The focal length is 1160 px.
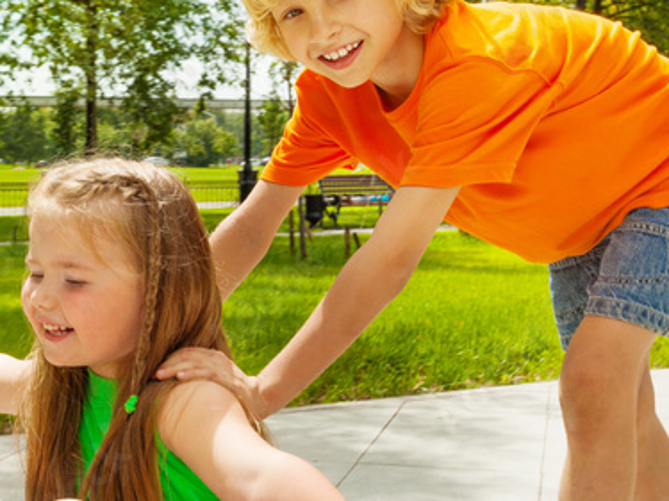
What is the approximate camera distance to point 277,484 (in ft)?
5.44

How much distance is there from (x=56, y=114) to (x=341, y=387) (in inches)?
645

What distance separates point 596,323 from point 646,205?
28 centimetres

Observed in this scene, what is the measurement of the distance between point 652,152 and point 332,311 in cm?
87

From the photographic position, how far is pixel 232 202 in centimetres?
2201

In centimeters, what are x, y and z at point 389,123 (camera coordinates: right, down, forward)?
(11, -26, 246)

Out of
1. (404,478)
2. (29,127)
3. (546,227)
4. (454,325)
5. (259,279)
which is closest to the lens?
(546,227)

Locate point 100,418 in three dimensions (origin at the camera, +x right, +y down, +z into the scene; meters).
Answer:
(-0.43, 0.31, 2.11)

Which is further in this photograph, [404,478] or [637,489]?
[404,478]

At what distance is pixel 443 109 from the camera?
7.19 ft

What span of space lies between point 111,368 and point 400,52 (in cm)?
83

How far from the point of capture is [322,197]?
1535 cm

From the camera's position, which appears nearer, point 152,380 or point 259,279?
point 152,380

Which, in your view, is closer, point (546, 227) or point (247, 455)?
point (247, 455)

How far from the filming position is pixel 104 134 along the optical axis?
2222 centimetres

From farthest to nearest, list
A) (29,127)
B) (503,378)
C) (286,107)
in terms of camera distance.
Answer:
(29,127) → (286,107) → (503,378)

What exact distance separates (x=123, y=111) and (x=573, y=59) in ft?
65.3

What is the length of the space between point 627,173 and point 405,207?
63 cm

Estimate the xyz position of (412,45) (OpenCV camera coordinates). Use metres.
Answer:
(0.14, -0.39, 2.32)

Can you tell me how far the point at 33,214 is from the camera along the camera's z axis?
6.39 feet

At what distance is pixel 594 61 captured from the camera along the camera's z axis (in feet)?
8.25

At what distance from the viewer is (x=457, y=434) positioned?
526 centimetres

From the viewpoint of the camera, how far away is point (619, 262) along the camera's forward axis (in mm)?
2532
